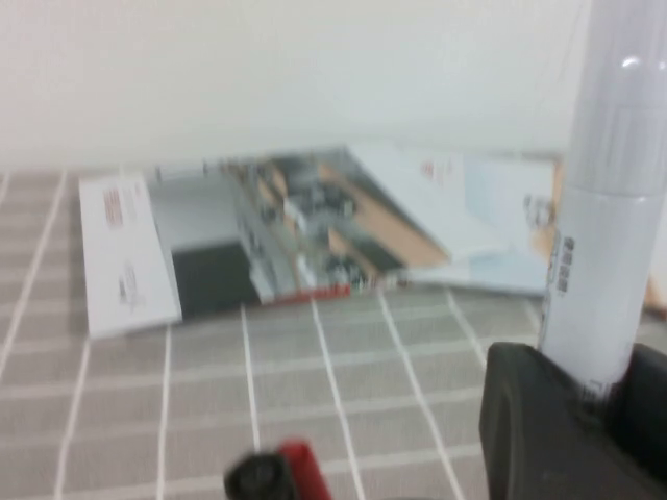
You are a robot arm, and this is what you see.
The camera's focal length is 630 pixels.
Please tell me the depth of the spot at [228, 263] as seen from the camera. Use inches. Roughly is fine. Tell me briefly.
In camera coordinates, the spot at [228, 263] has a depth of 18 in.

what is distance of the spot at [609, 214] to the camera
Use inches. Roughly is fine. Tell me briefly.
The spot at [609, 214] has a depth from the camera of 4 in.

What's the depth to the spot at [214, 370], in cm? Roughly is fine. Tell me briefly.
The depth of the spot at [214, 370] is 39 cm.

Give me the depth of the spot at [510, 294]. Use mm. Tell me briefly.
The spot at [510, 294] has a depth from the camera of 461 mm.

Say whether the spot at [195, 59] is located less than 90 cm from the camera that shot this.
yes

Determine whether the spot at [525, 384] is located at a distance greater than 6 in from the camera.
no

